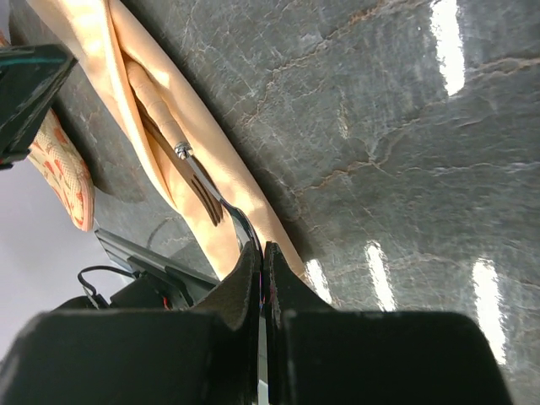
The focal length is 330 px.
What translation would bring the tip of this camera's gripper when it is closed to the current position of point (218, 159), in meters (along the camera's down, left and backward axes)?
(-0.045, 0.025, -0.028)

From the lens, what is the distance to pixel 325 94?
0.129 meters

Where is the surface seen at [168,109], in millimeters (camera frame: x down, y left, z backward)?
(-52, 55, -182)

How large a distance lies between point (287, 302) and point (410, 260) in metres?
0.081

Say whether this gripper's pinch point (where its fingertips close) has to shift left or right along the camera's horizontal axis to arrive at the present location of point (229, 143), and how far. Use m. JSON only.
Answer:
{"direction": "left", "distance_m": 0.020}

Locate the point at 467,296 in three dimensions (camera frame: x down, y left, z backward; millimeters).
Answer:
(37, -79, -129)

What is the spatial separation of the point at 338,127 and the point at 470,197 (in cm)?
5.3

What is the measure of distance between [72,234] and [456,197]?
0.745 m

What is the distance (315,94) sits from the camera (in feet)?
0.433

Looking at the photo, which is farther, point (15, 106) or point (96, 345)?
point (15, 106)

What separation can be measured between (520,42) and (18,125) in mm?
259

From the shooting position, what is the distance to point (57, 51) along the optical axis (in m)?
0.207

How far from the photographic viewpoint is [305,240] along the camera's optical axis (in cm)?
18.5

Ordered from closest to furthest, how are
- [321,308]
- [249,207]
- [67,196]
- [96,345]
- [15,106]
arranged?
[96,345] < [321,308] < [249,207] < [15,106] < [67,196]

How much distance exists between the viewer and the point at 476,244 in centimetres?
11.5

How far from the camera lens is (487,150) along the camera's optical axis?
9.8 centimetres

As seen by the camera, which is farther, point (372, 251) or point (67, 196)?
point (67, 196)

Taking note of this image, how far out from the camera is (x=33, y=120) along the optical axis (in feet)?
0.730

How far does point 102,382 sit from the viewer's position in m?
0.030

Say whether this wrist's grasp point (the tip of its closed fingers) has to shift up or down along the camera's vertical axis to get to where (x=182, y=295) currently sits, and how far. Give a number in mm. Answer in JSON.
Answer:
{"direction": "down", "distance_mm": 94}

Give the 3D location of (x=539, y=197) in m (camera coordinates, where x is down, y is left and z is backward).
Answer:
(-0.002, -0.079, -0.095)

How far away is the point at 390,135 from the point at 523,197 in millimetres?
45

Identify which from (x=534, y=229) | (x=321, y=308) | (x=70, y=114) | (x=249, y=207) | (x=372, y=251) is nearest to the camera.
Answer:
(x=321, y=308)

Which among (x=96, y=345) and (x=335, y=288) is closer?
(x=96, y=345)

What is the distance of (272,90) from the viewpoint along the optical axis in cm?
14.7

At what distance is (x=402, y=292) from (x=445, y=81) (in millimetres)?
96

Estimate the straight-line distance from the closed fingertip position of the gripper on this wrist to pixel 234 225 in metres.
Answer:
0.056
